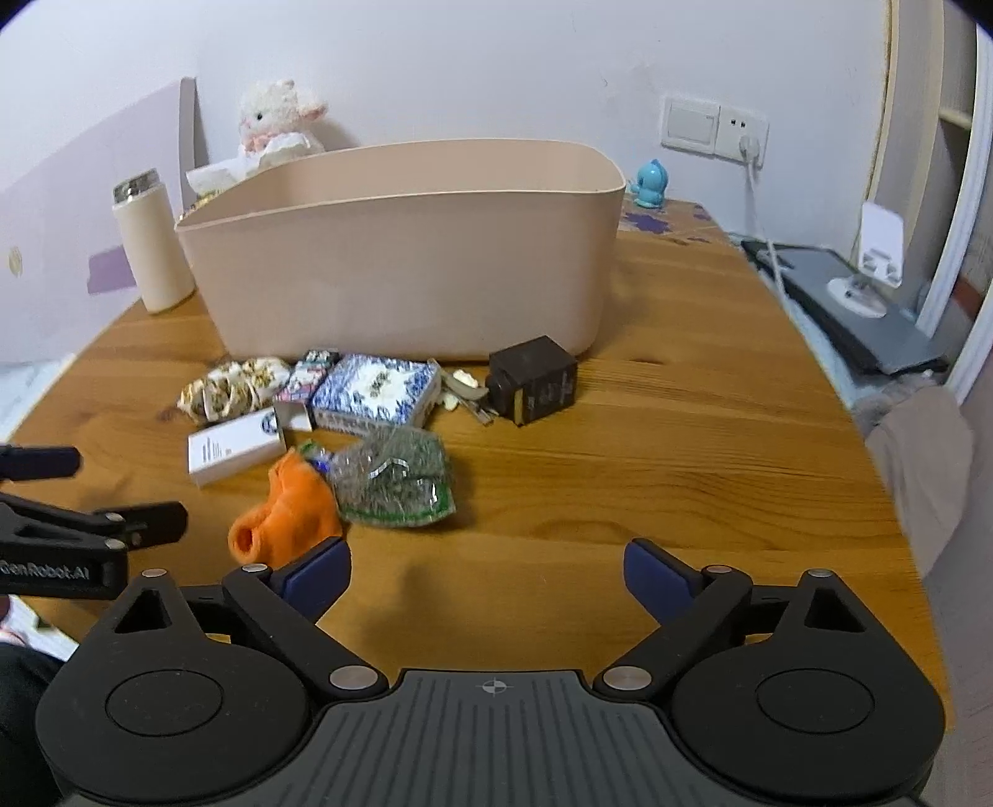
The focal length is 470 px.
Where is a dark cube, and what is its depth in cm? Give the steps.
Pixel: (534, 378)
Opposite edges: (486, 396), (577, 366)
Size in the image = √((577 − 486)² + (396 − 366)²) = 96 px
Actual size ≈ 5.3 cm
Distance = focal length × actual size ÷ size in the image = 470 × 5.3 ÷ 96 = 25.9 cm
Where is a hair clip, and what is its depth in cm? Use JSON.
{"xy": [465, 395], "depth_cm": 26.2}
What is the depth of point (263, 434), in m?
0.240
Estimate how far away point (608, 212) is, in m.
0.223
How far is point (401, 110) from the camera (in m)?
0.580
